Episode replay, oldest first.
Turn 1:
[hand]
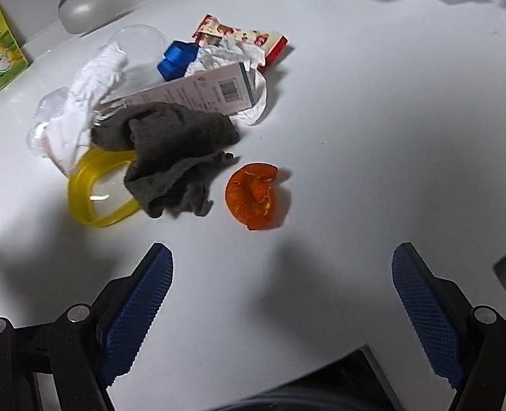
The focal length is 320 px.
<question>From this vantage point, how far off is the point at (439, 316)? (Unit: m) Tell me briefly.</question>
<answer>Maybe 0.074 m.</answer>
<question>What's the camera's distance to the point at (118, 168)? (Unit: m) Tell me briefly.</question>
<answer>0.259 m.</answer>
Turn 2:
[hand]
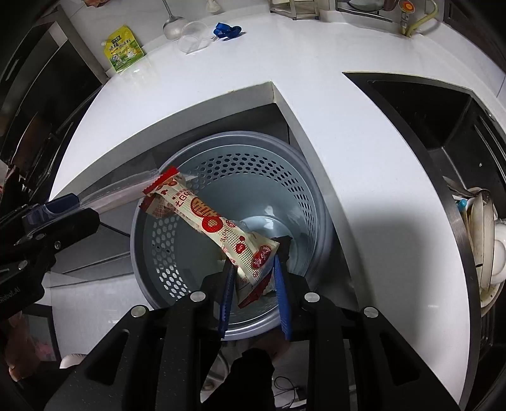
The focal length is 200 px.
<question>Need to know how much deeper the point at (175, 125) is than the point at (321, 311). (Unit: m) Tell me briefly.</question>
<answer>0.153 m behind.</answer>
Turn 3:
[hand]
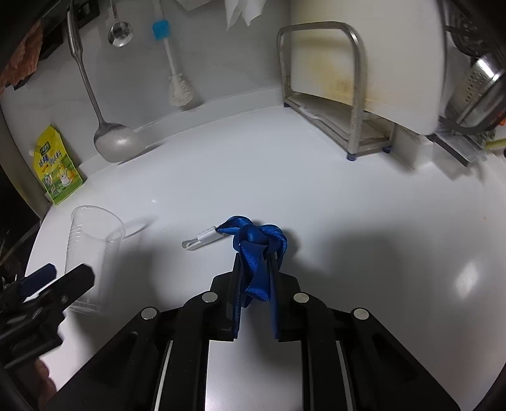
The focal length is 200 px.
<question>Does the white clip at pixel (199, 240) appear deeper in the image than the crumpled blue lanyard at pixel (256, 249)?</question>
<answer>yep</answer>
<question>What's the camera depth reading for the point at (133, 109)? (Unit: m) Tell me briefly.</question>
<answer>0.281 m, roughly.</answer>
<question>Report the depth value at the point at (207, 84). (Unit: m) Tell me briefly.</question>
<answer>0.298 m from the camera.</answer>
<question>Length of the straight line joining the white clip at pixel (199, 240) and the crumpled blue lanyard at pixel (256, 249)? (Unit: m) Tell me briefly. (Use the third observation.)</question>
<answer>It's about 0.068 m.</answer>
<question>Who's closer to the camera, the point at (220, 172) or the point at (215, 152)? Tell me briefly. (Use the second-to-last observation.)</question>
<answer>The point at (215, 152) is the nearer one.</answer>
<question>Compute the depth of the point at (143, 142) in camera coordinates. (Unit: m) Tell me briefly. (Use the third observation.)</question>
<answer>Somewhere near 0.326 m.</answer>
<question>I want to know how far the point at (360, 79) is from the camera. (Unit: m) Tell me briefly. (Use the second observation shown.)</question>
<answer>Somewhere near 0.173 m.</answer>
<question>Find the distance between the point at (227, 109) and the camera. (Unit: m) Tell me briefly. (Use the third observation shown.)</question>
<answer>It's 0.341 m away.</answer>
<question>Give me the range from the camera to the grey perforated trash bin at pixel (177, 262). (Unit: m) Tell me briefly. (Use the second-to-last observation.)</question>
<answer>Looks like 0.311 m.</answer>
